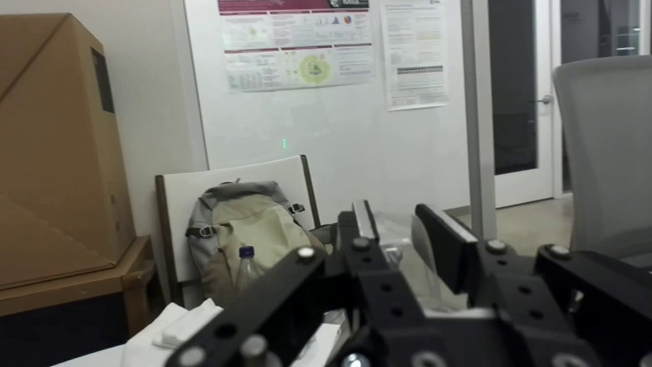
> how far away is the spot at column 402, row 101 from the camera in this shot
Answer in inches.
approximately 93.0 inches
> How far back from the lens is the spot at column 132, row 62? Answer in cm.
approximately 106.7 centimeters
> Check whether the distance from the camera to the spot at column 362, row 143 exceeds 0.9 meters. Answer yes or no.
yes
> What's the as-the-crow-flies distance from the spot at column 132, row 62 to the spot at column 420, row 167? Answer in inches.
approximately 71.9 inches
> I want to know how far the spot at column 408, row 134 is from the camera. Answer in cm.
approximately 239.4 centimeters
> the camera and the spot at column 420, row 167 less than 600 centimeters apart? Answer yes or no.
yes
